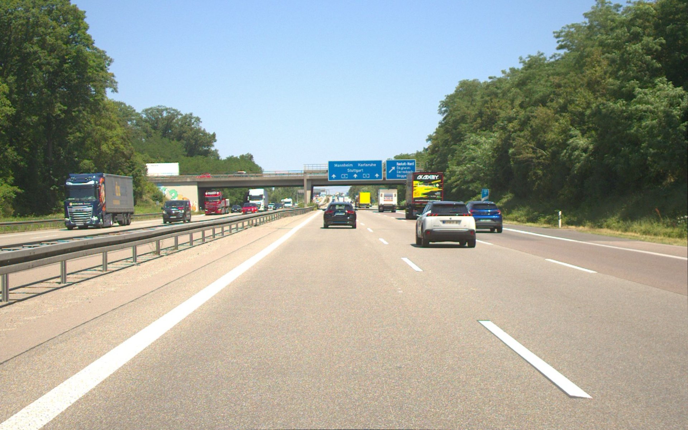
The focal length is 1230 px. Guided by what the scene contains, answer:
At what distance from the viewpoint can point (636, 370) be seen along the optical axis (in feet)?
36.7

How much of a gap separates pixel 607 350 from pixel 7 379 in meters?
6.02

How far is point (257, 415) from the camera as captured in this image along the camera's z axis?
28.7 ft

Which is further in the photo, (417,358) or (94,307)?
(94,307)

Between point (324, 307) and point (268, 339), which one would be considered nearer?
point (268, 339)

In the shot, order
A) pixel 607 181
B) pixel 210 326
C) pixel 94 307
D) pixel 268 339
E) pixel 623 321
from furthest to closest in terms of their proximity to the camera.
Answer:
pixel 607 181 > pixel 94 307 > pixel 623 321 > pixel 210 326 > pixel 268 339

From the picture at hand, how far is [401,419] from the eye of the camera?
8527 mm

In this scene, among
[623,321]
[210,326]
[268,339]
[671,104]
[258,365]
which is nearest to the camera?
[258,365]

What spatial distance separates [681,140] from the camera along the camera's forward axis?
6542cm

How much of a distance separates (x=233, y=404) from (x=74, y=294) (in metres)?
10.8

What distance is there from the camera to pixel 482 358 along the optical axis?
39.1ft

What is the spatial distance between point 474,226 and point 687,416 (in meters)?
29.8

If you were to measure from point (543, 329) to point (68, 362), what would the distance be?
588 cm

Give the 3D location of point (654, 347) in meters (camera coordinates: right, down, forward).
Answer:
(3.33, 1.45, 13.08)

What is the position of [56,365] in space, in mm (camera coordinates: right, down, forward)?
(-2597, 1399, 11179)

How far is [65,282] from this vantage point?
22100 mm

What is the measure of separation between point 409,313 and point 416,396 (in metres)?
7.03

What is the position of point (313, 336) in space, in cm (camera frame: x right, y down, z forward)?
(-31, 140, 1372)

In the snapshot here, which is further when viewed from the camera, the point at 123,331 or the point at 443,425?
the point at 123,331

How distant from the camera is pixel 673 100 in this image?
6679 centimetres

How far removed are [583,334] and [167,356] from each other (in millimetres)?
4994

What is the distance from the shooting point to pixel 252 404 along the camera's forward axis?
9.19 meters

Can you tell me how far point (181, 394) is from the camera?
379 inches
